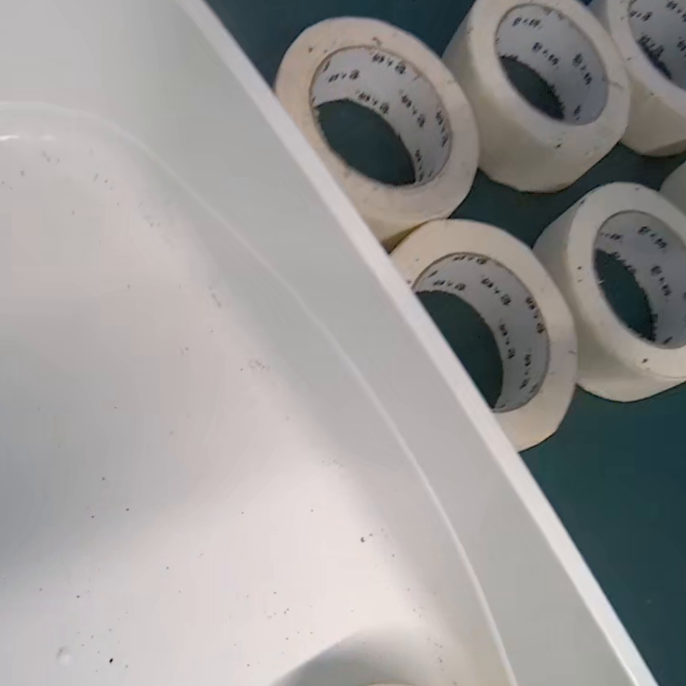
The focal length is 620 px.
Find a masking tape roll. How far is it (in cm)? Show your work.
Position in the image: (466, 259)
Endpoints: (440, 221), (565, 413)
Size in the image = √((565 - 440)² + (413 - 221)²) = 229 px
Real size ≈ 10.8 cm
Distance = focal length × real size / size in the image = 620 × 10.8 / 229 = 29.2 cm
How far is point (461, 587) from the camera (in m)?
0.275
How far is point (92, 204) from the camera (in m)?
0.284
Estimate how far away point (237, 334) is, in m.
0.291
